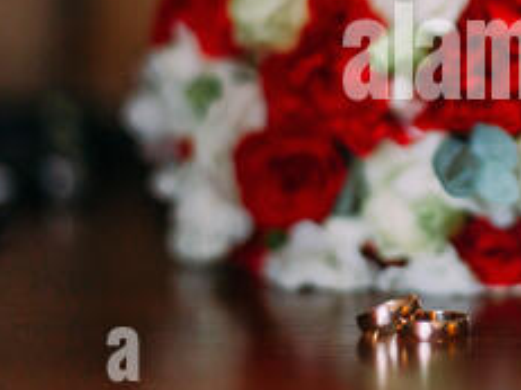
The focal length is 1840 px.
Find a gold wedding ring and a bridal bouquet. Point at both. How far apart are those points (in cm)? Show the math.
Gold wedding ring: at (389, 314), depth ≈ 64.3 cm
Bridal bouquet: at (431, 46), depth ≈ 67.1 cm
Offset across the image ≈ 9.5 cm
Depth offset = 67.1 − 64.3 = 2.8 cm
Total distance = √(offset across the image² + depth offset²) = √(9.5² + 2.8²) = 9.9 cm
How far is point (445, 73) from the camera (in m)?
0.665
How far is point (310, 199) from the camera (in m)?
0.686
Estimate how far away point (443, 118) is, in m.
0.666
